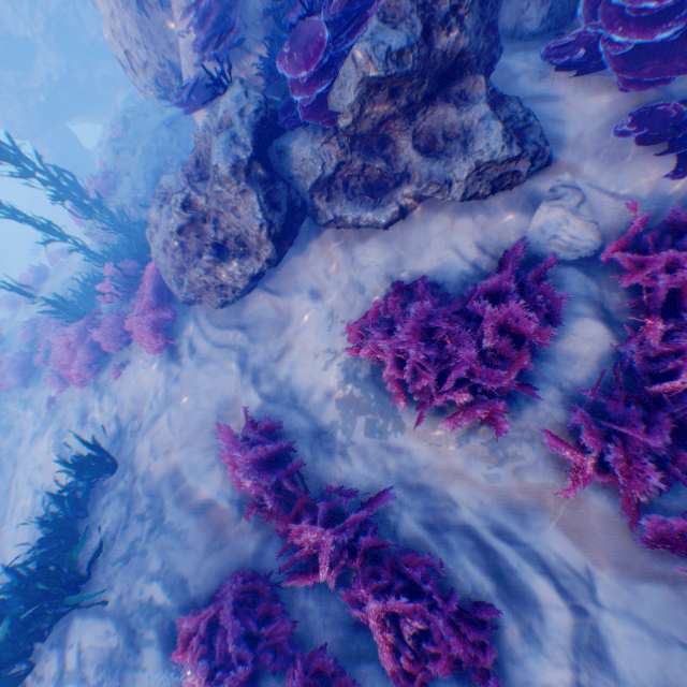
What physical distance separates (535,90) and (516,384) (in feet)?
12.6

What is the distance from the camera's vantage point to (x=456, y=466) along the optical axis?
3.97 m

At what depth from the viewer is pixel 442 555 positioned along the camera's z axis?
12.2 feet

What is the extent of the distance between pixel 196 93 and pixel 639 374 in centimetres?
847

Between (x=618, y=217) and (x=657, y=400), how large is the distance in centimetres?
207

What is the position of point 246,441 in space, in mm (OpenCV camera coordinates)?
(-1402, 1417, 4957)

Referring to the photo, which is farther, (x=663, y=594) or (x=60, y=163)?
(x=60, y=163)

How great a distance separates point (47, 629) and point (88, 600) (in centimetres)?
82

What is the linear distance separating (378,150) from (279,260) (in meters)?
2.29

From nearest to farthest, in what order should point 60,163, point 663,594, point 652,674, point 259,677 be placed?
1. point 652,674
2. point 663,594
3. point 259,677
4. point 60,163

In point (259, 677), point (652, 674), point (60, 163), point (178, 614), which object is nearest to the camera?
point (652, 674)

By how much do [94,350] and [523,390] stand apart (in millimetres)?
9678

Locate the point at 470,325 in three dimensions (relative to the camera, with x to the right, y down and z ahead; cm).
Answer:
(150, -21, 404)

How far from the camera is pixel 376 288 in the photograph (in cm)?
514

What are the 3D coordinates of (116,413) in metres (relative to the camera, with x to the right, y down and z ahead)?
(-5.24, 1.62, 7.93)

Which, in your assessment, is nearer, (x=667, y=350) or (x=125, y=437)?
(x=667, y=350)

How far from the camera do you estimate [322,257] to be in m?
5.96

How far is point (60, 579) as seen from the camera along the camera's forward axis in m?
5.17

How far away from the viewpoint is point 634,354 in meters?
3.67

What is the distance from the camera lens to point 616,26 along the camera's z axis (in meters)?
3.66

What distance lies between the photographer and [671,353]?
3.46m

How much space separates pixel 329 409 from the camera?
491 cm

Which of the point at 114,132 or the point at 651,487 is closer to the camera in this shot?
the point at 651,487
